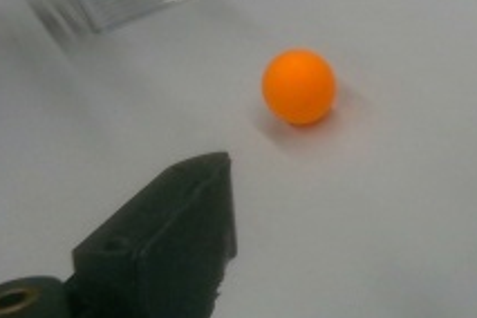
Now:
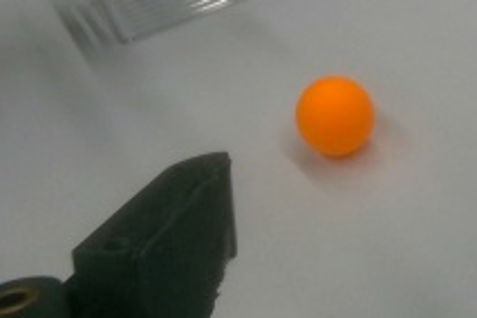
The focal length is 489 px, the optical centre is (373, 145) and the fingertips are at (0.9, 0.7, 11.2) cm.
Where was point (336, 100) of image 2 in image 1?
[300, 72]
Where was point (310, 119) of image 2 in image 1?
[276, 91]
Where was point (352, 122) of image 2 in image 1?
[317, 92]
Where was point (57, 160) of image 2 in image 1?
[39, 143]
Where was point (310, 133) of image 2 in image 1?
[276, 103]
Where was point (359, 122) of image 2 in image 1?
[323, 92]
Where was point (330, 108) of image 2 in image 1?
[295, 80]
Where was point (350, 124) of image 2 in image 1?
[314, 94]
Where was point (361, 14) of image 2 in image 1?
out of view
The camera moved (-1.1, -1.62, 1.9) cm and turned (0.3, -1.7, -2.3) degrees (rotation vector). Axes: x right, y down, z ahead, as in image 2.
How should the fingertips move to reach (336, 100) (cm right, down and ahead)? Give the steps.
Match in image 1: (300, 72)
Lens distortion: small
Without the rotation = (300, 72) rotated by (-0.3, 1.7, 2.3) degrees = (318, 72)
Shift in y = 72 - 100 = -28 px
Pixels from centre = 72 - 145 = -73 px
Depth = (focal length · move down - pixels from centre · move ahead) / shift = (489 · (-1.62) - (-73) · 1.9) / (-28) = (-792.18 - (-138.7)) / (-28) = -653.48 / (-28) = 23.3 cm
Right of the camera = (x - centre x) · depth / focal length = (336 - 373) · 23.3 / 489 = -1.8 cm
Down from the camera = (y - centre y) · depth / focal length = (100 - 145) · 23.3 / 489 = -2.1 cm
From the fingertips = (right, down, depth) - fingertips = (-1.8, -2.1, 23.3) - (0.9, 0.7, 11.2) = (-2.7, -2.8, 12.1) cm
Between the fingers? no
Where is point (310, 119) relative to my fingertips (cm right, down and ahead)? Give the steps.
Match in image 1: (276, 91)
Lens distortion: small
Without the rotation = (276, 91) rotated by (-0.3, 1.7, 2.3) degrees = (293, 90)
Shift in y = 90 - 119 = -29 px
Pixels from centre = 90 - 145 = -55 px
Depth = (focal length · move down - pixels from centre · move ahead) / shift = (489 · (-1.62) - (-55) · 1.9) / (-29) = (-792.18 - (-104.5)) / (-29) = -687.68 / (-29) = 23.7 cm
Right of the camera = (x - centre x) · depth / focal length = (310 - 373) · 23.7 / 489 = -3.1 cm
Down from the camera = (y - centre y) · depth / focal length = (119 - 145) · 23.7 / 489 = -1.3 cm
From the fingertips = (right, down, depth) - fingertips = (-3.1, -1.3, 23.7) - (0.9, 0.7, 11.2) = (-4.0, -2.0, 12.5) cm
Between the fingers? no
